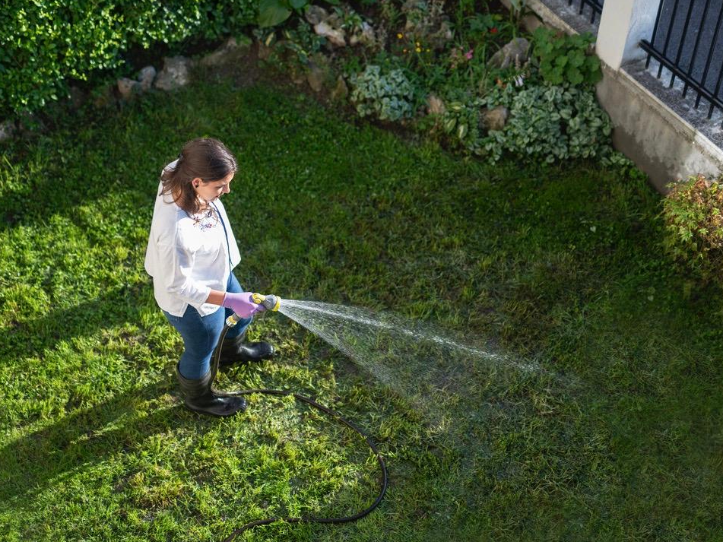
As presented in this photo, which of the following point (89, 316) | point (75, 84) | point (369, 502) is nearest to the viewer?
point (369, 502)

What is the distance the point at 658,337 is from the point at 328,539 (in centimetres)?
250

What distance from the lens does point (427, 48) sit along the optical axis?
7264mm

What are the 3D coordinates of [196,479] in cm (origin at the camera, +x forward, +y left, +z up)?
(502, 95, -120)

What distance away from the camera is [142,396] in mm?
5419

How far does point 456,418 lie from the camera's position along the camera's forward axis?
530cm

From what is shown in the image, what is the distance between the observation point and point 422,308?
588cm

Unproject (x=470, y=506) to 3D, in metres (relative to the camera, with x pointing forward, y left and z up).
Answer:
(4.87, -0.60, -1.31)

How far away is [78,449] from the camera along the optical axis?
512cm

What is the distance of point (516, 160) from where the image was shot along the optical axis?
6.80 meters

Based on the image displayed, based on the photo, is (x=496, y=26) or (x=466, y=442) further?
(x=496, y=26)

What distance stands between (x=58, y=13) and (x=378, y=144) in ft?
8.46

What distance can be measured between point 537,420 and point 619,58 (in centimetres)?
289

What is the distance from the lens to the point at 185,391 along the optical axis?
5213 millimetres

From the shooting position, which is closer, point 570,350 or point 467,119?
point 570,350

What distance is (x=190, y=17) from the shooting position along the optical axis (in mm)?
6996

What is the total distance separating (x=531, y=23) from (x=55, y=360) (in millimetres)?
4656

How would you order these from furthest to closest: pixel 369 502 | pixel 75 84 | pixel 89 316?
pixel 75 84
pixel 89 316
pixel 369 502

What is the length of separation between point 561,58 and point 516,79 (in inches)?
14.7

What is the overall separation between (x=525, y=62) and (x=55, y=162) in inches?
149

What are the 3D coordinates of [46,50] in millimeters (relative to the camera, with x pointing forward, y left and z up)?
(6435, 2324, 1628)

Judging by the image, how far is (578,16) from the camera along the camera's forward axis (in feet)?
23.3
